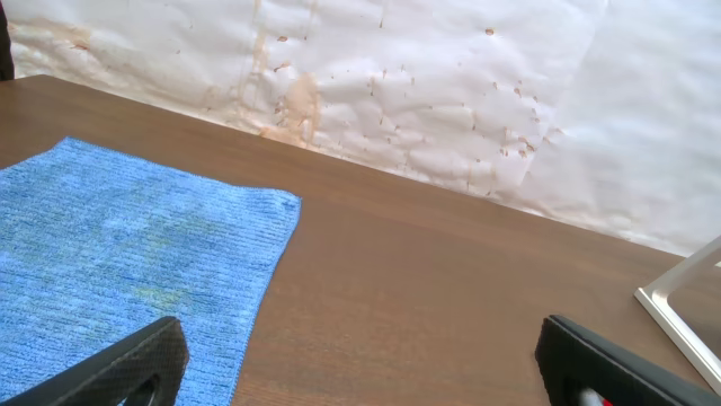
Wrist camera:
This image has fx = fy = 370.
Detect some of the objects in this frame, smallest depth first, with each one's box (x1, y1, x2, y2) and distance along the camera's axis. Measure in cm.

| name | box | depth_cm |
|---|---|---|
| blue cloth | [0, 139, 301, 406] | 31.5 |
| white metal stand | [635, 237, 721, 395] | 46.7 |

